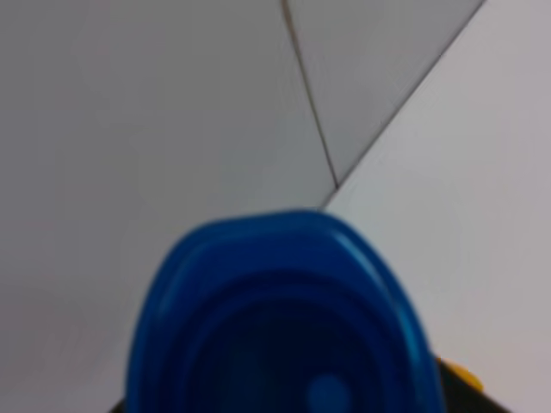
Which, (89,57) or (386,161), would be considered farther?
(386,161)

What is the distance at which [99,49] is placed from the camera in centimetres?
34.4

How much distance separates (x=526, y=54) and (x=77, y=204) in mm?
454

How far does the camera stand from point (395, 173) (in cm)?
50.0

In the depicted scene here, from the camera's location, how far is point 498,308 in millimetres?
396

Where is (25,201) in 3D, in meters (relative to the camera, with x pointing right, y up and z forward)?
(-0.176, 0.005, 0.363)

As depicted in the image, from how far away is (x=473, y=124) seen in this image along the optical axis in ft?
1.652

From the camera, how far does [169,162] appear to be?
0.430 meters

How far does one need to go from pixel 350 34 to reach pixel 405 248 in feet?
0.679

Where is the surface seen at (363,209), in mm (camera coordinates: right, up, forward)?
(78, 0, 488)

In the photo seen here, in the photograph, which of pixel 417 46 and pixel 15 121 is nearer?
pixel 15 121

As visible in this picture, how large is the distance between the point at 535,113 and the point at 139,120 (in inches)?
14.10

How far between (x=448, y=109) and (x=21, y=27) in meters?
0.385

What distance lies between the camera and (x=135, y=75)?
0.371 meters

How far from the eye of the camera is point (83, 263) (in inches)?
16.58

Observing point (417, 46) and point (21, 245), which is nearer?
point (21, 245)

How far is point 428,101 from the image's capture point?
1.760 ft

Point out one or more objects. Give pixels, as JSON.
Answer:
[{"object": "blurred blue cap", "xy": [280, 318]}]
